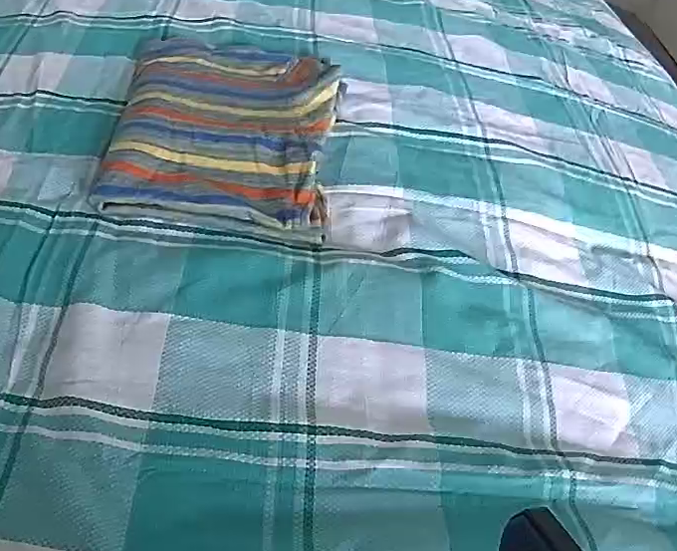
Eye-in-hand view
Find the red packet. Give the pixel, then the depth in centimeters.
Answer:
Not in view
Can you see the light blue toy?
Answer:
No
